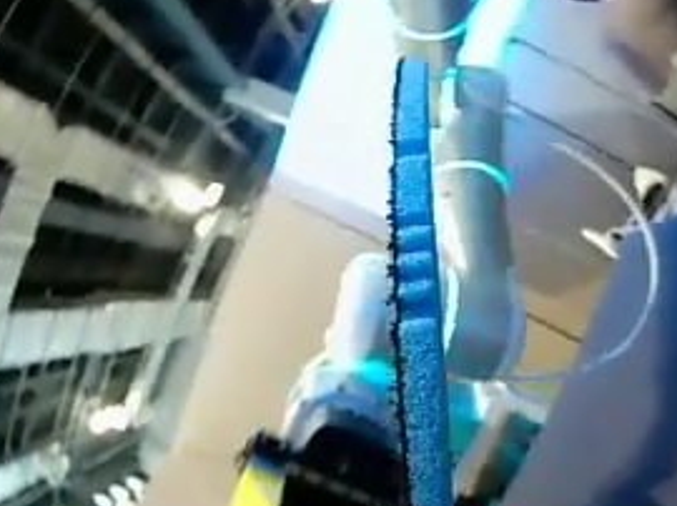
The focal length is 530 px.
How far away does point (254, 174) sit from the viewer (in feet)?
23.027

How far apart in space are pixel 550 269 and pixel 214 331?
1.617m

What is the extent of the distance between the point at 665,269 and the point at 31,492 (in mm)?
7440

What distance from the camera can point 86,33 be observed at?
4395 millimetres

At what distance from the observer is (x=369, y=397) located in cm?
40.8

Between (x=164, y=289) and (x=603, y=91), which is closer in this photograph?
(x=603, y=91)

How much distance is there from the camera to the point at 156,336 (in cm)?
726.3

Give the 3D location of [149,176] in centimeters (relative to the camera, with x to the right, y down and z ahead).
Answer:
(-230.3, -94.8, 610.0)

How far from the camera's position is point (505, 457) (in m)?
1.634

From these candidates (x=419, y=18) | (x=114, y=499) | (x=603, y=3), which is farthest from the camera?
(x=114, y=499)

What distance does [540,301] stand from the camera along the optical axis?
2213 mm

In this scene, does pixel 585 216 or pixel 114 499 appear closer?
pixel 585 216

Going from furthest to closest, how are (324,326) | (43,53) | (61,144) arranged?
(61,144)
(43,53)
(324,326)

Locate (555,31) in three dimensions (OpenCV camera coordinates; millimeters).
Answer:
(809, -906, 1847)

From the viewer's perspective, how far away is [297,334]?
8.135 feet

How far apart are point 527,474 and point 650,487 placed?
16.38 inches

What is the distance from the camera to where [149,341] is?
721.4 cm

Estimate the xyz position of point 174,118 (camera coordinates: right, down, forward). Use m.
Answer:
(-2.013, -1.625, 6.070)

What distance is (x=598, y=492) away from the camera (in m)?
0.599

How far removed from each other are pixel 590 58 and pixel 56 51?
14.609 ft

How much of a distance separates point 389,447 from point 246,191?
22.672 ft

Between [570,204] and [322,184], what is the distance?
1.026 meters
